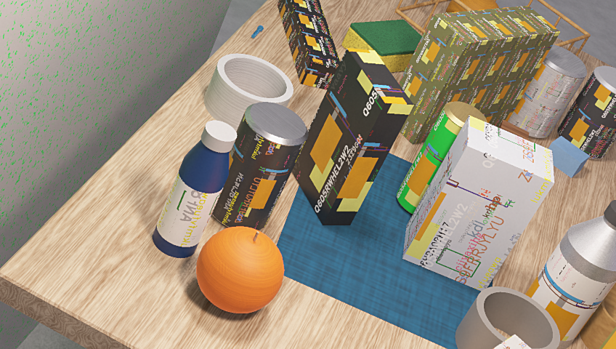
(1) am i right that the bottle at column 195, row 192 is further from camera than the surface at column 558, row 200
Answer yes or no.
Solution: no
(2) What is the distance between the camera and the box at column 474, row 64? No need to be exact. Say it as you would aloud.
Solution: one hundred thirty-nine centimetres
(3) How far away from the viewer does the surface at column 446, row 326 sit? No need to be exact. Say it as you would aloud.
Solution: one hundred eighteen centimetres
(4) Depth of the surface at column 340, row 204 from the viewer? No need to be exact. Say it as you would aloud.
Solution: one hundred twenty-two centimetres
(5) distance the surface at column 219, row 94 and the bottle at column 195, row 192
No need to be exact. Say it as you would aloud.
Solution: twenty-six centimetres
